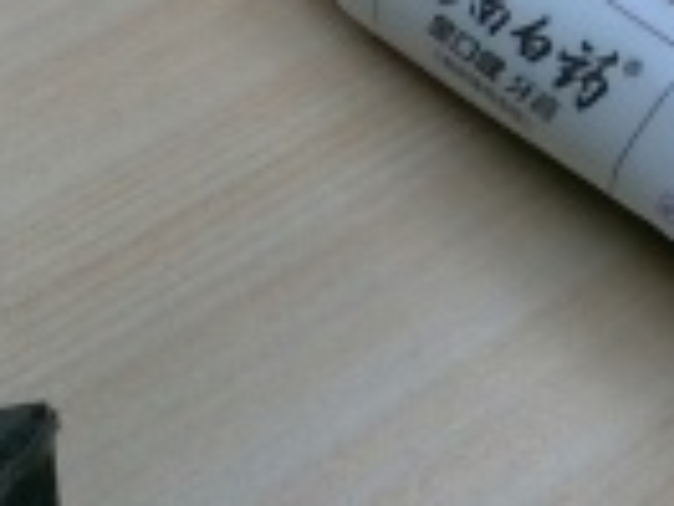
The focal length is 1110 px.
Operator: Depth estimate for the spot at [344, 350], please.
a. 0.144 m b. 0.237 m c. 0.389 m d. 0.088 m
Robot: a
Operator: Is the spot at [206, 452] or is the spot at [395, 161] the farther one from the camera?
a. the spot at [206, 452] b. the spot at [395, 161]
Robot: b
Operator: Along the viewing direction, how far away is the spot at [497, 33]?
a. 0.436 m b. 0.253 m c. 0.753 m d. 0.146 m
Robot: d
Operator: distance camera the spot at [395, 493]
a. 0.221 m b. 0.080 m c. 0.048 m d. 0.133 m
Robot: d
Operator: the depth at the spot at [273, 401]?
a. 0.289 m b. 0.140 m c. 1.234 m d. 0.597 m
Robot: b
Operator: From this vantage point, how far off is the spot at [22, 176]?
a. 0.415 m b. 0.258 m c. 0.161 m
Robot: c
